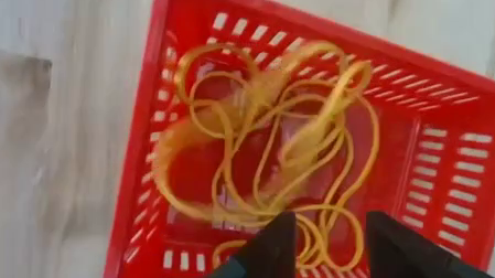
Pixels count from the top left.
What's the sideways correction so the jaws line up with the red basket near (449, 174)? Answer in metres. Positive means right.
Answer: +0.064
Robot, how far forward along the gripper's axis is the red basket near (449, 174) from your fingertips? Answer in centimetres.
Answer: 7.3
